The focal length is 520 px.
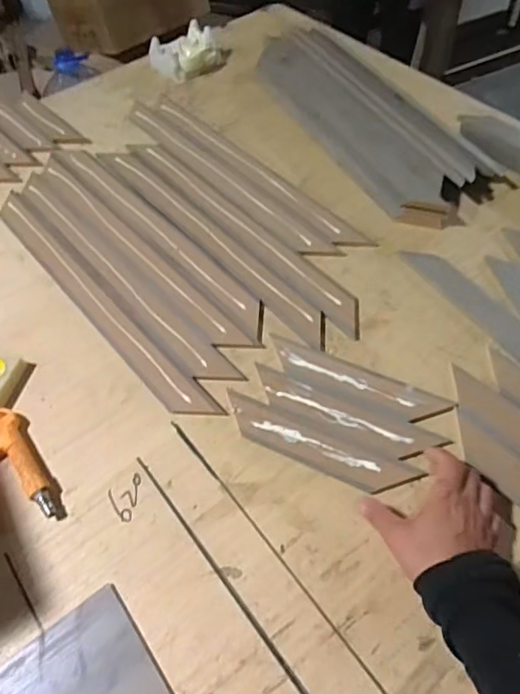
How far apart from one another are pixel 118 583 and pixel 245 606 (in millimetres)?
121

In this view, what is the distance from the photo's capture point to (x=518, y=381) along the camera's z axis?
56.8 cm

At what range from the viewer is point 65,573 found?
1.606ft

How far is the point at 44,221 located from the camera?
0.760m

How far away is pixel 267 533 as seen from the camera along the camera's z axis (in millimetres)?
502

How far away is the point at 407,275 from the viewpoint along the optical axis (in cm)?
67.9

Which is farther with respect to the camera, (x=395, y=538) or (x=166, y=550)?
(x=166, y=550)

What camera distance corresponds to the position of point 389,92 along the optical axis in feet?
2.747

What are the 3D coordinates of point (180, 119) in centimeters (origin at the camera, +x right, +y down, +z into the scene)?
(-13.8, -39.3, 89.0)

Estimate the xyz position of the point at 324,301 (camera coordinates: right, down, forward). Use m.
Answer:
(0.081, -0.058, 0.652)

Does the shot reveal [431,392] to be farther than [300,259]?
No

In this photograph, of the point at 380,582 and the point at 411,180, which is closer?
the point at 380,582

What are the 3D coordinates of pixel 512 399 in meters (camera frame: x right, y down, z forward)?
(0.271, 0.057, 0.553)

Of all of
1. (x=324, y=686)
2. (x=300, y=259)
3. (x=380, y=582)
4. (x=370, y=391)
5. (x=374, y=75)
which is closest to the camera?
(x=324, y=686)

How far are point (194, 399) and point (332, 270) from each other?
25.4cm

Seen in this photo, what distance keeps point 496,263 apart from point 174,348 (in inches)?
16.95

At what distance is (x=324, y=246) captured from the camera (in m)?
0.705

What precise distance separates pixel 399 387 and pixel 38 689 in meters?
0.442

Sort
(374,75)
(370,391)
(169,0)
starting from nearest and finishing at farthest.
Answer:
(370,391)
(374,75)
(169,0)

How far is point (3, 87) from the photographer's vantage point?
1745 millimetres

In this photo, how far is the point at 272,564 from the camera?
0.486 meters

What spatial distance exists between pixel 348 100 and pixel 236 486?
25.03 inches

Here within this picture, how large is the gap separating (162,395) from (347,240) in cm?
33.0
